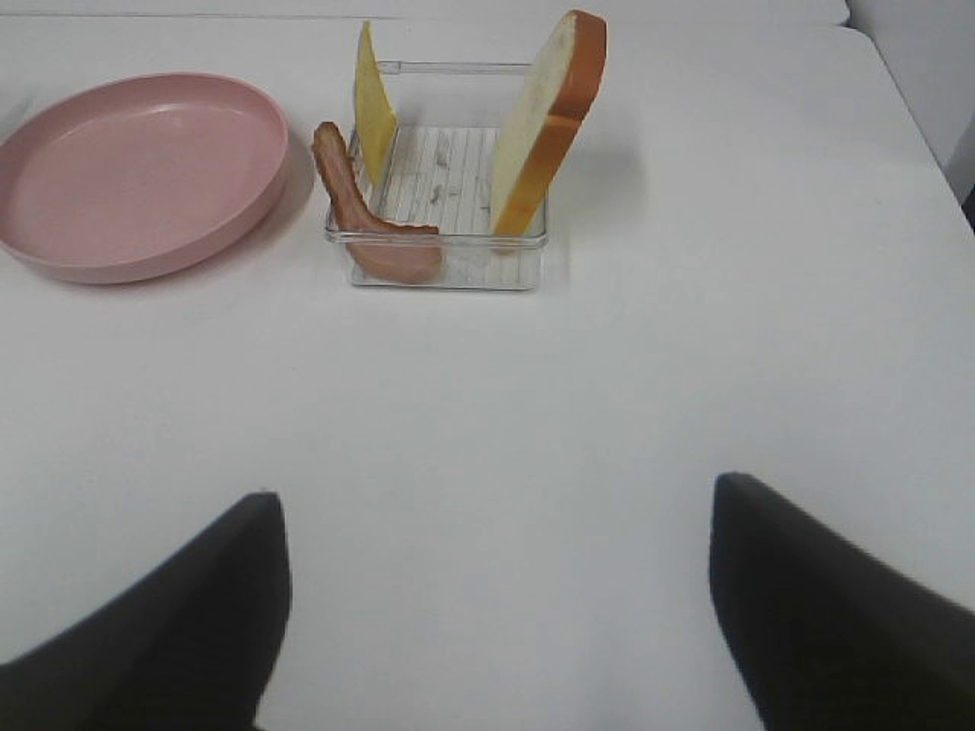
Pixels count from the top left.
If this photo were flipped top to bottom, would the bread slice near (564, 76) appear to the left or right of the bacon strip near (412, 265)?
right
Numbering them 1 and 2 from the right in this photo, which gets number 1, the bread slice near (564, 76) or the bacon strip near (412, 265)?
the bread slice
